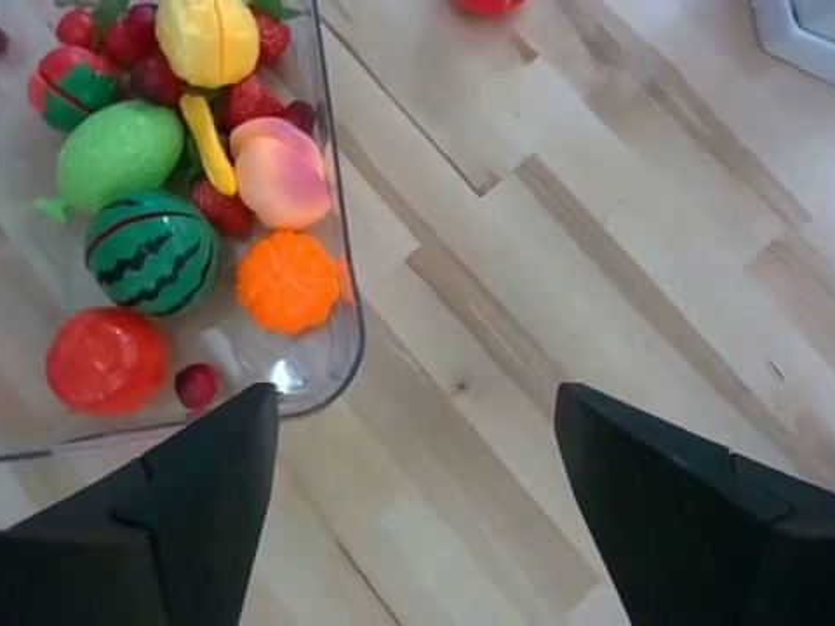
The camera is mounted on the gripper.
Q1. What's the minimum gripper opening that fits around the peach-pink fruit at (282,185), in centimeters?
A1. about 5.0 centimeters

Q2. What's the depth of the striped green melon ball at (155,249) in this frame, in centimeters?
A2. about 25.3 centimeters

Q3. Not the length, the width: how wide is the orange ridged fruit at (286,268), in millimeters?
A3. about 48 millimeters

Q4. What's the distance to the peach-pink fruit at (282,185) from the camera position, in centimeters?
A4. about 28.0 centimeters

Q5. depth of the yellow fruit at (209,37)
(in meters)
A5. about 0.265 meters

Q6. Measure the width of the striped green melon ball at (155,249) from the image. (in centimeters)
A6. about 5.7 centimeters

